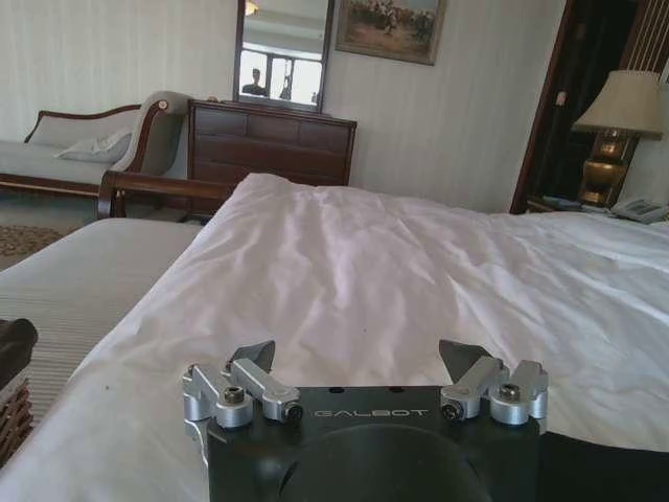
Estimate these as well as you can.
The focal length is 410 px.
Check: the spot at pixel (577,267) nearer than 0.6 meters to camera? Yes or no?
No
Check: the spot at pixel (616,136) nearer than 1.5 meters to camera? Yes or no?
No
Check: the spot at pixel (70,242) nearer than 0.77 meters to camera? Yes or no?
No
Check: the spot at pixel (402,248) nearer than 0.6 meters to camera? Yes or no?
No
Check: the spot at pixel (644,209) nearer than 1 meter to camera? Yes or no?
No
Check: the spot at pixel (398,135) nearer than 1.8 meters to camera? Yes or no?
No
